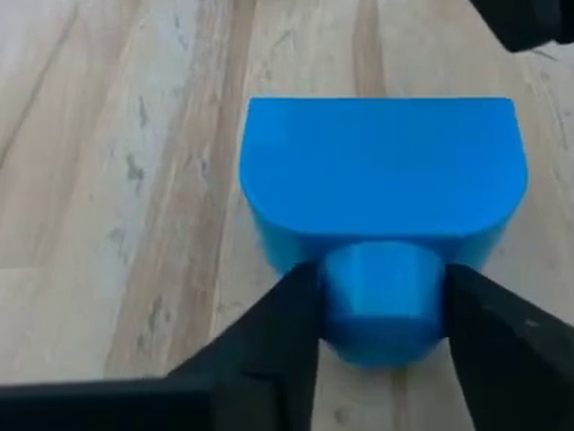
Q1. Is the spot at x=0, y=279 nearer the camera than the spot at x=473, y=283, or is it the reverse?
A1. spot at x=473, y=283

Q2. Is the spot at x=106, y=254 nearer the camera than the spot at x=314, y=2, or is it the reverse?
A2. spot at x=106, y=254

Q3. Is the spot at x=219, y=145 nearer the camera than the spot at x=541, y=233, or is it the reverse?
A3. spot at x=541, y=233

